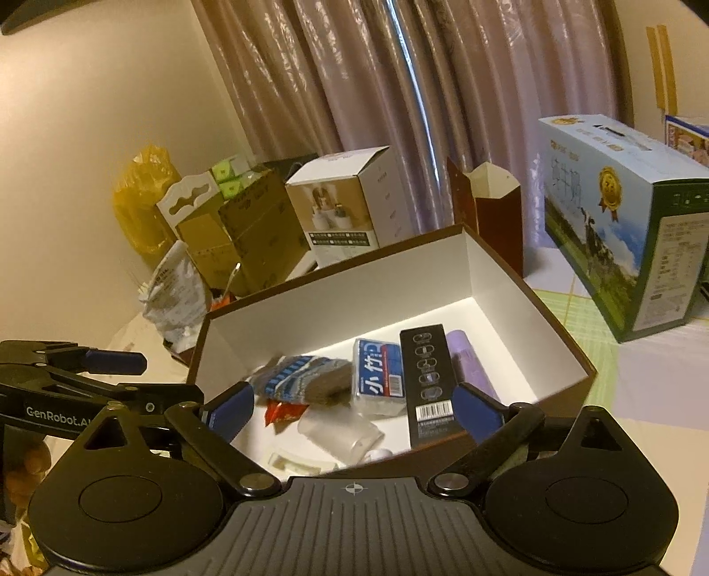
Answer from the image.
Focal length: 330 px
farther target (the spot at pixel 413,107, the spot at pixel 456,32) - the spot at pixel 413,107
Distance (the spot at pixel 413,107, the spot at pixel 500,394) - 1.166 meters
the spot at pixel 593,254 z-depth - 0.328 meters
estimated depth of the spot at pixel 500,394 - 0.312 meters
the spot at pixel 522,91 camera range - 0.846 meters
